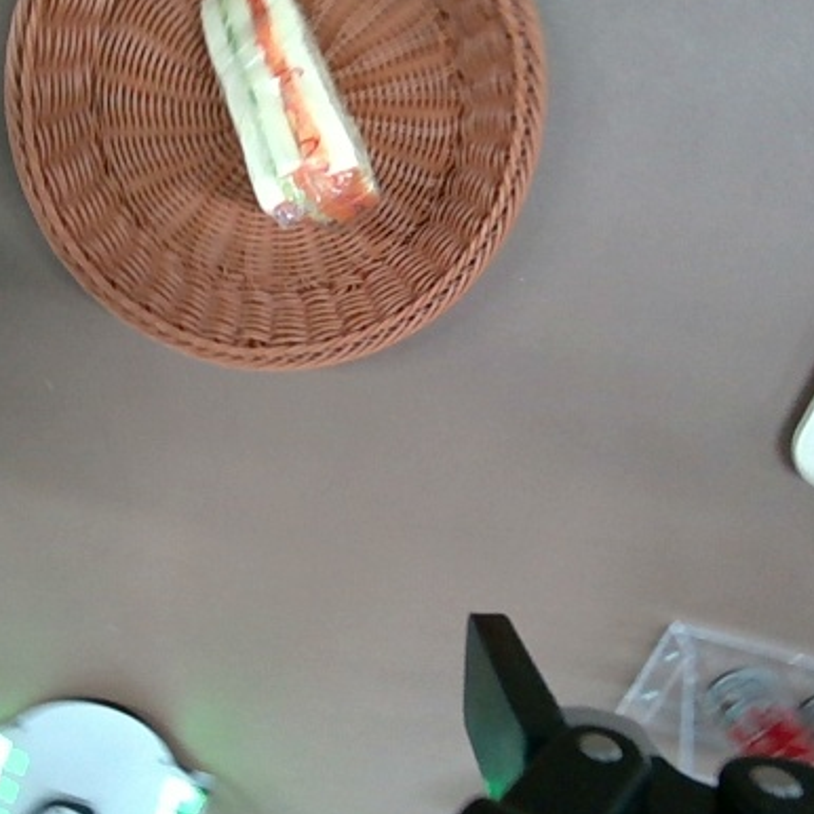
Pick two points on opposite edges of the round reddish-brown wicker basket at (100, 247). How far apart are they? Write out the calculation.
Actual size ≈ 29.4 cm
Edge pixels: (5, 108), (545, 108)
Apparent size = 545 - 5 = 540 px
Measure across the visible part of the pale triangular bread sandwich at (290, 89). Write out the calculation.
Actual size ≈ 5.3 cm
Edge pixels: (228, 110), (330, 76)
Apparent size = √((330 - 228)² + (110 - 76)²) = 108 px
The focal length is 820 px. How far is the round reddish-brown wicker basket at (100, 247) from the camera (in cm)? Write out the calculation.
Depth = focal length · actual size / apparent size = 820 · 29.4 / 540 = 44.6 cm
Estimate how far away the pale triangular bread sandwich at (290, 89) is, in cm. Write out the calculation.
Depth = focal length · actual size / apparent size = 820 · 5.3 / 108 = 40.2 cm
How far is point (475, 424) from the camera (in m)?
0.57
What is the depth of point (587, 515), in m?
0.59
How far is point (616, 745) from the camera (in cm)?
10.3
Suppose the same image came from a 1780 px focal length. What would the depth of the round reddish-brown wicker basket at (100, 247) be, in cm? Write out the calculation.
Depth = focal length · actual size / apparent size = 1780 · 29.4 / 540 = 96.9 cm
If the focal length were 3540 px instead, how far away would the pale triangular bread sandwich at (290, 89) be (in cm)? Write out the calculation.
Depth = focal length · actual size / apparent size = 3540 · 5.3 / 108 = 173.7 cm
